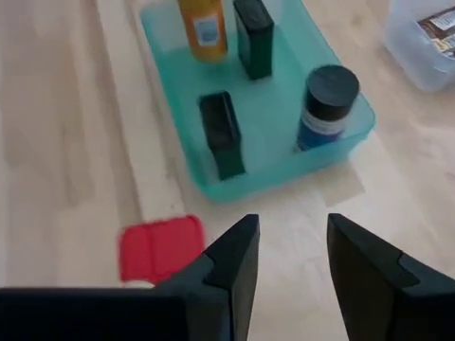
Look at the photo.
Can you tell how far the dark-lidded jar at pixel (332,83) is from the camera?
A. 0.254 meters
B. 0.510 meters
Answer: A
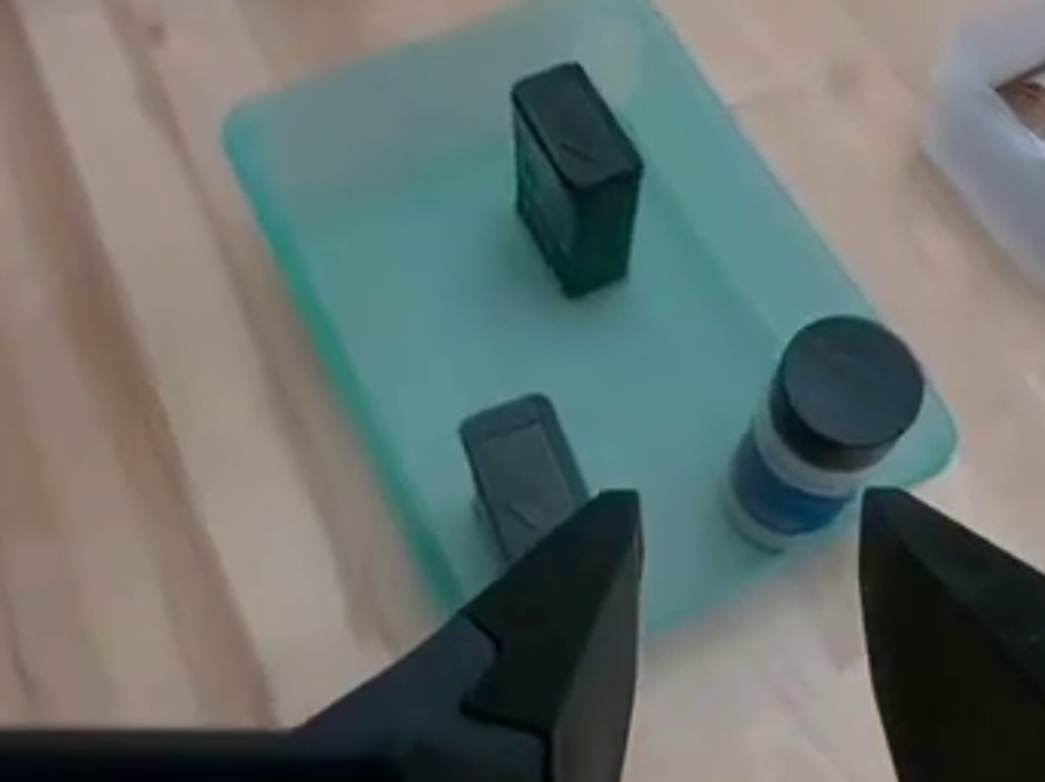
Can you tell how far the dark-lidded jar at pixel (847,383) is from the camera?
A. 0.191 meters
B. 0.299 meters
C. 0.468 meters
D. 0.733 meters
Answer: B
